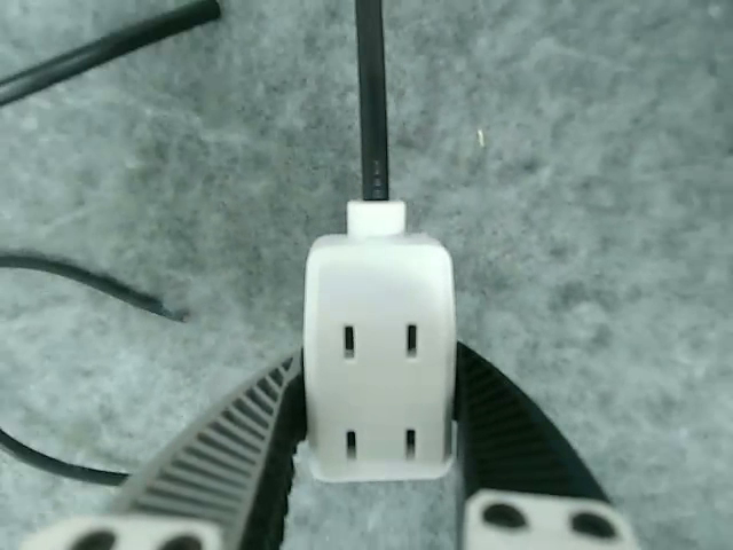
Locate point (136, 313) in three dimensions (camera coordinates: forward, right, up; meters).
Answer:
(0.154, -0.065, -0.012)

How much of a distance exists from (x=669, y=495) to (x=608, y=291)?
8.2 cm

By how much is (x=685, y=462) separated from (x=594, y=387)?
4.4cm

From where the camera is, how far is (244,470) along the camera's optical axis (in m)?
0.09

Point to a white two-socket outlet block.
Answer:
(378, 292)

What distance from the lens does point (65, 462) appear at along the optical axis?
0.18m

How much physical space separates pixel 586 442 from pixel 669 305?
0.05m

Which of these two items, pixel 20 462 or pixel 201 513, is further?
pixel 20 462

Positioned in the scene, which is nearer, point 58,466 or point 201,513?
point 201,513

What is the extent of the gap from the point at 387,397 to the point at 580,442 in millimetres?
91

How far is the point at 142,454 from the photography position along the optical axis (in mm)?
175

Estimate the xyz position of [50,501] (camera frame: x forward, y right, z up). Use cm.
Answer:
(18.3, -10.8, -8.0)

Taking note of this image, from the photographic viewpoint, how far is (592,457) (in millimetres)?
169

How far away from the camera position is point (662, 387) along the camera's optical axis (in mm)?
157

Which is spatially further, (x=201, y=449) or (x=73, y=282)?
(x=73, y=282)

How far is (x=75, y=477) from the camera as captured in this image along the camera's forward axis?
17.8cm

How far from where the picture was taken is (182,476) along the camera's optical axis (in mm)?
86

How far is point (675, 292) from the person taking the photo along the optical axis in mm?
145
